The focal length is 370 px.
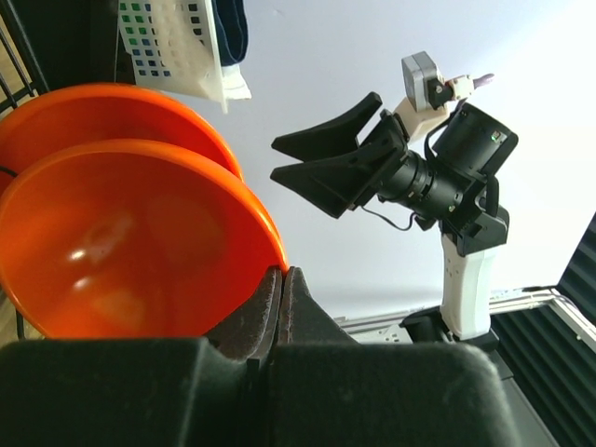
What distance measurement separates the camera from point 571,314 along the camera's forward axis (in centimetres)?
95.1

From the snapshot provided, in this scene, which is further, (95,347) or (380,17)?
(380,17)

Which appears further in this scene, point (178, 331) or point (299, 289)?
point (178, 331)

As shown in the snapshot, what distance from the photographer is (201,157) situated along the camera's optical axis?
0.128 meters

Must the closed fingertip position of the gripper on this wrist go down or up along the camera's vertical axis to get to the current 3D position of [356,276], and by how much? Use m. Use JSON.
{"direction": "down", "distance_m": 0.100}

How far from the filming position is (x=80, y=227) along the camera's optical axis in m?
0.156

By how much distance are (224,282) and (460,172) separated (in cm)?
31.2

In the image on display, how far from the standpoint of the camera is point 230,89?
1.411ft

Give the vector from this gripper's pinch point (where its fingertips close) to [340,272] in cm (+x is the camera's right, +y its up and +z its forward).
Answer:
(10.3, -8.9, 74.0)

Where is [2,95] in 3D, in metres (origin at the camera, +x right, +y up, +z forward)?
(-0.158, 0.070, 0.191)

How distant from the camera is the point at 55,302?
0.510ft

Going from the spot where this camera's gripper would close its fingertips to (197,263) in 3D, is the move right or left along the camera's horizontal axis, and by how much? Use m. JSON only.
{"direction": "left", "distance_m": 0.044}

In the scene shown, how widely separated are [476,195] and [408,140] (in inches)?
4.62

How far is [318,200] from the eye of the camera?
0.374m

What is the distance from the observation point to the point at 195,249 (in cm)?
17.5

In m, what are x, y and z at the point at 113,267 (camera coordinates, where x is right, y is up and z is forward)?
(-0.089, -0.019, 0.172)

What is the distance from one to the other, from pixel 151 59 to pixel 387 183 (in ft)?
0.911

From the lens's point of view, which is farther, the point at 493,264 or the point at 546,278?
the point at 546,278

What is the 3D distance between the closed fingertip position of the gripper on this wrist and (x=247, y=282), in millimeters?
25

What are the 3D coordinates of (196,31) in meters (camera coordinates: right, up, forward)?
(-0.100, 0.191, 0.351)

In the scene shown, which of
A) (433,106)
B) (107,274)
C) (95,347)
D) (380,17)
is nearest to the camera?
(95,347)

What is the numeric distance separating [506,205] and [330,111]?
18.95 inches

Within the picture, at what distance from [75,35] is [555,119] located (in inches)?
33.65

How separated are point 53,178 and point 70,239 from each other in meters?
0.035

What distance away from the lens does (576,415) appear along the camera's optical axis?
219.7cm

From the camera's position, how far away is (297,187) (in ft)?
1.199

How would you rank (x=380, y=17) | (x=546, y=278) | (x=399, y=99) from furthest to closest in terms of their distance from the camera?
(x=546, y=278) → (x=399, y=99) → (x=380, y=17)
